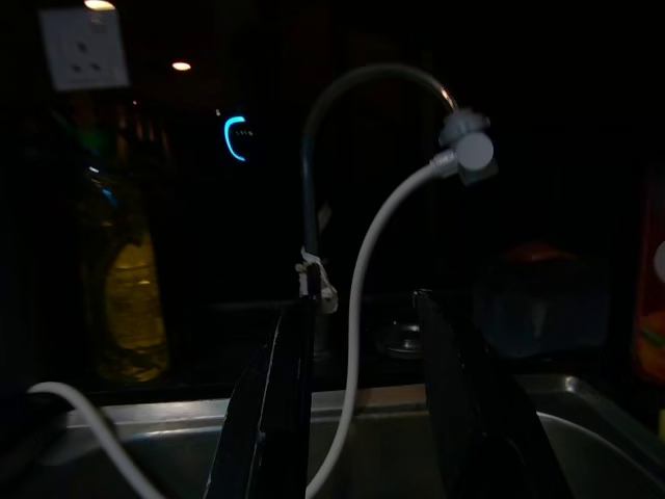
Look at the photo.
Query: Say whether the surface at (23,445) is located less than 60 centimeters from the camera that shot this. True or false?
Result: True
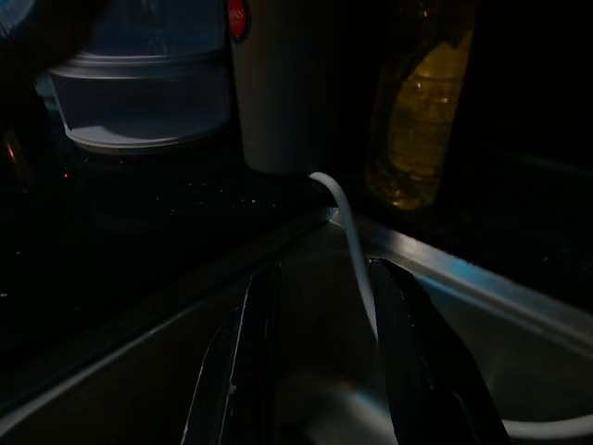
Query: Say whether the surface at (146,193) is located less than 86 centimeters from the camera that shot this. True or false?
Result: True
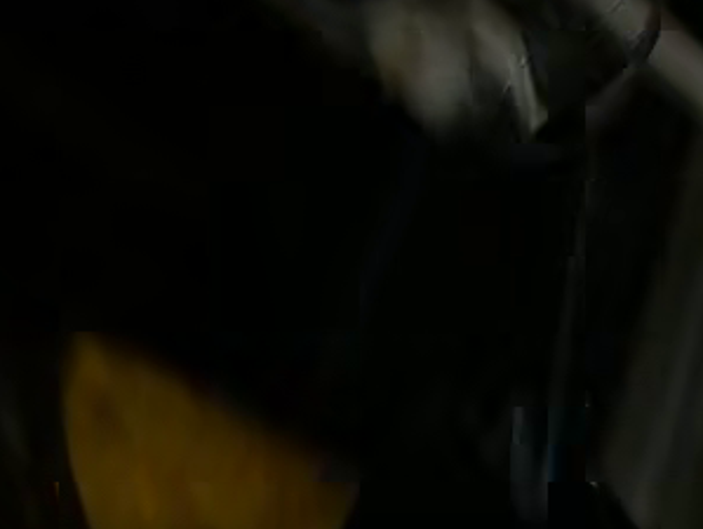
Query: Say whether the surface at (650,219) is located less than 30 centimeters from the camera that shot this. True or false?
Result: False
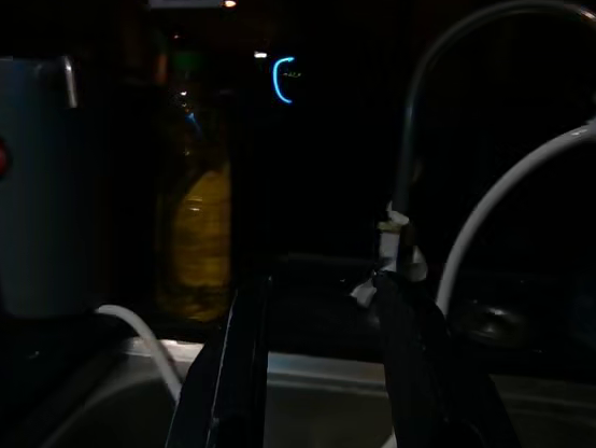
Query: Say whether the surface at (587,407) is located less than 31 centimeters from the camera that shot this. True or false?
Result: False
